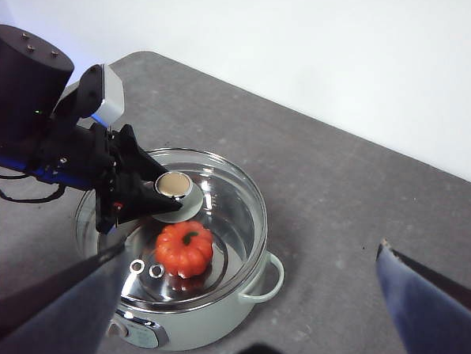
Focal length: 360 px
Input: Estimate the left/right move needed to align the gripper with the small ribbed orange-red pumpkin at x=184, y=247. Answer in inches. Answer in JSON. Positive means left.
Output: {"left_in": 3.6}
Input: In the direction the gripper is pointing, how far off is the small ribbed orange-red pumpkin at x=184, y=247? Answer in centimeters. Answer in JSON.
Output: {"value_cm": 30.1}
